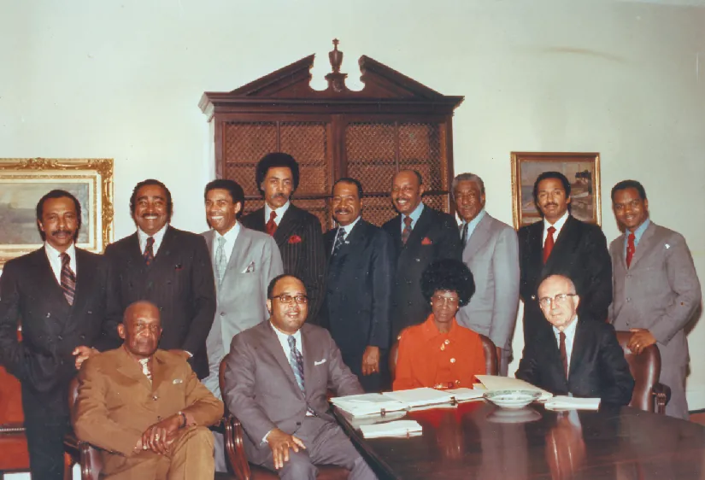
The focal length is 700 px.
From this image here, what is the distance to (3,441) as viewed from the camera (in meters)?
4.02

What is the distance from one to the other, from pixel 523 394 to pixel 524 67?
383 cm

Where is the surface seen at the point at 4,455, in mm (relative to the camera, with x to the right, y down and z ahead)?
(-1988, 1233, 4027)

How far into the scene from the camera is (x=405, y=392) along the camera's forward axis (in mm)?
2895

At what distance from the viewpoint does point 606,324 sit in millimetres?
3205

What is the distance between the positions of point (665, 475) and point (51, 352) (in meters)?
2.86

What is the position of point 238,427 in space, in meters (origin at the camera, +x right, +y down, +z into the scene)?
(-0.48, 0.79, 2.97)

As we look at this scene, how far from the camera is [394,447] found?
2.19 meters

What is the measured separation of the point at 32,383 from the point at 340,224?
1860 mm

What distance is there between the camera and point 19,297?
354cm

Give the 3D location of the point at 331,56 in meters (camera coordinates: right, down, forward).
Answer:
(-0.15, -1.35, 5.20)

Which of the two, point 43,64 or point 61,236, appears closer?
point 61,236

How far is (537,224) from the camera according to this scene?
435cm

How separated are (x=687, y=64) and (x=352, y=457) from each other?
16.3 feet

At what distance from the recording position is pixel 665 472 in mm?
1841

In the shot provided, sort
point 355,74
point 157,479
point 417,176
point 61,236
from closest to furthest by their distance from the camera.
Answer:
point 157,479 < point 61,236 < point 417,176 < point 355,74

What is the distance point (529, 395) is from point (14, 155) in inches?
157

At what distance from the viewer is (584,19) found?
5.98 m

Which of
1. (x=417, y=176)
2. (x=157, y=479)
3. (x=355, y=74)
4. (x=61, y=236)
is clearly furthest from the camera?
(x=355, y=74)

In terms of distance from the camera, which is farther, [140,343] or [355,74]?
[355,74]

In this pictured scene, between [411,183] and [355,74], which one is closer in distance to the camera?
[411,183]

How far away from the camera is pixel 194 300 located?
3795 mm

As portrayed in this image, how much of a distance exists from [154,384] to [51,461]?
85cm
